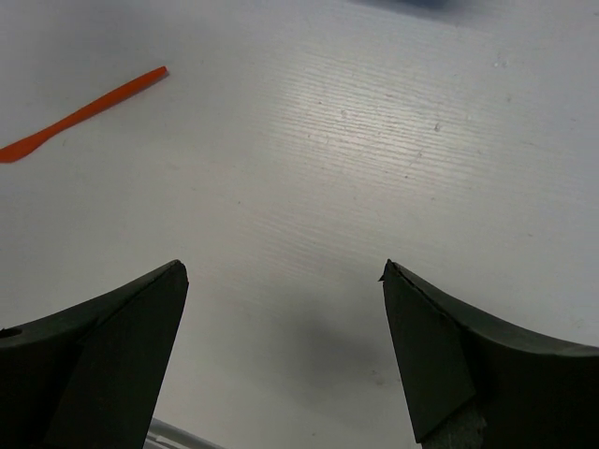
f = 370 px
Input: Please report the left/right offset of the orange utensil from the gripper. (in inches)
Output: 9.5 inches left or so.
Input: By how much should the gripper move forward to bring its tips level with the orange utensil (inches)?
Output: I'd say 6.7 inches.
